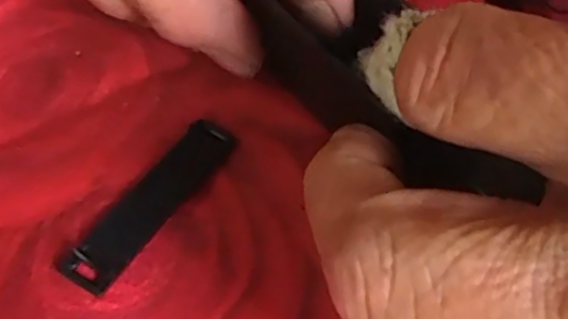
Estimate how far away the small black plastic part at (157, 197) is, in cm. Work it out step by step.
Endpoints: (225, 129), (74, 283)
Real span ≈ 4.7 cm
Span in the image = √((225 − 74)² + (283 − 129)²) = 216 px
Focal length ≈ 670 px
Distance from the camera = focal length × real span / span in the image = 670 × 4.7 / 216 = 14.6 cm
